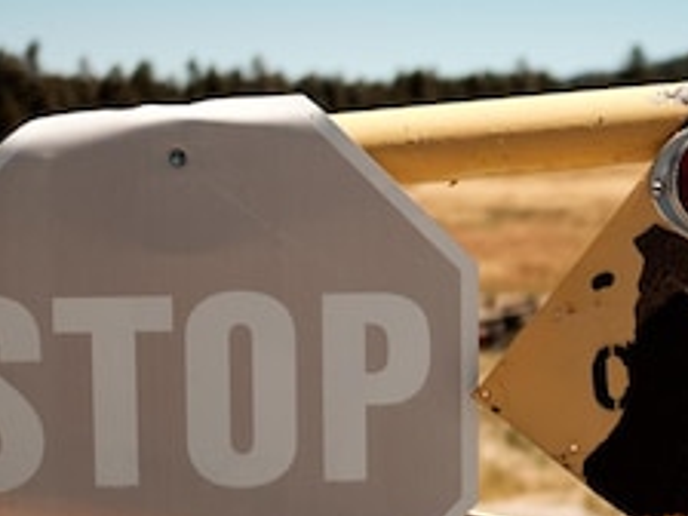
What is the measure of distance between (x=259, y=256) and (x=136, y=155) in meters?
0.17

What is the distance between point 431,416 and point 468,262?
18 centimetres

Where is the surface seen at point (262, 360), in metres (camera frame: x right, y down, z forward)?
(-0.09, 0.11, 1.86)

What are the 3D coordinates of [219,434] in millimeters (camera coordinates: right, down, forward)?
(-136, 196, 1869)

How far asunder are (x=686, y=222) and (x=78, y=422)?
0.71 m

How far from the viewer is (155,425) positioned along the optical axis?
6.16 ft

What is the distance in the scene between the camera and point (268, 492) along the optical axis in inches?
73.5

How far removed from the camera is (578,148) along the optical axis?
1.89 m

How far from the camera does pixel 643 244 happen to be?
6.09ft

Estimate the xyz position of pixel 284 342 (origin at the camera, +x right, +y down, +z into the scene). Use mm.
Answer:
(-65, 94, 1857)

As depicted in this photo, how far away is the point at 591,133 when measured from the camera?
1.88 m

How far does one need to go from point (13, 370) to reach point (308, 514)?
364 mm

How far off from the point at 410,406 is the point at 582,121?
1.25ft

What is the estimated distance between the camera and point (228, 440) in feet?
6.13

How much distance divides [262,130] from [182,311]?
22 cm

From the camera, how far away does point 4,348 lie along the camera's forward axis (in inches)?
75.0

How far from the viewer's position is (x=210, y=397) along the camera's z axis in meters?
1.86

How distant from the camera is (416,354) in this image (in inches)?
72.8
